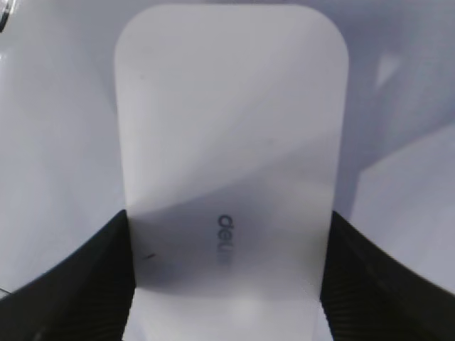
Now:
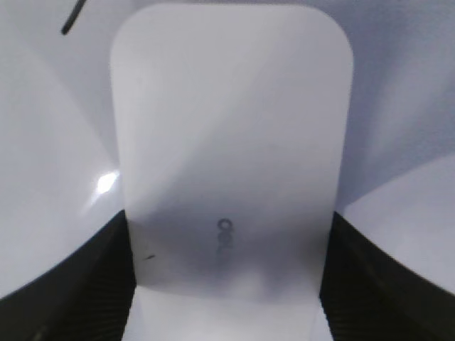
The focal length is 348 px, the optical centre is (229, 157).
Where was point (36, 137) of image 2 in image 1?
[4, 126]
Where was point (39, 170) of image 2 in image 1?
[9, 156]
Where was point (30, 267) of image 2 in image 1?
[12, 246]
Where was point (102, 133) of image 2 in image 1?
[57, 121]
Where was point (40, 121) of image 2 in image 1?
[6, 112]
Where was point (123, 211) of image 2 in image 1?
on the gripper
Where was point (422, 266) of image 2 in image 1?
hidden
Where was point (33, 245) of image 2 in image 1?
[12, 225]
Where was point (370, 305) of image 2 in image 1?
on the gripper
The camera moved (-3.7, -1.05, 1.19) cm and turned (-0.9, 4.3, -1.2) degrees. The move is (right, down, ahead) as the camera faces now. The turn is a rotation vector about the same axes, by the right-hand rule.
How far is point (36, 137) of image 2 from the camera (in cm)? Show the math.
In image 1: (4, 126)
Lens distortion: small
Corrected for the turn = (4, 126) rotated by (0.9, -4.3, 1.2) degrees = (-35, 113)
Shift in x = -35 - 36 = -71 px
Pixels from centre = -35 - 229 = -264 px
Depth = (focal length * move right - pixels from centre * move ahead) / shift = (348 * (-3.7) - (-264) * 1.19) / (-71) = (-1287.6 - (-314.16)) / (-71) = -973.44 / (-71) = 13.7 cm
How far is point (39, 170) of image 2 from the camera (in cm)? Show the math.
In image 1: (9, 156)
Lens distortion: small
Corrected for the turn = (9, 156) rotated by (0.9, -4.3, 1.2) degrees = (-29, 145)
Shift in x = -29 - 39 = -68 px
Pixels from centre = -29 - 229 = -258 px
Depth = (focal length * move right - pixels from centre * move ahead) / shift = (348 * (-3.7) - (-258) * 1.19) / (-68) = (-1287.6 - (-307.02)) / (-68) = -980.58 / (-68) = 14.4 cm
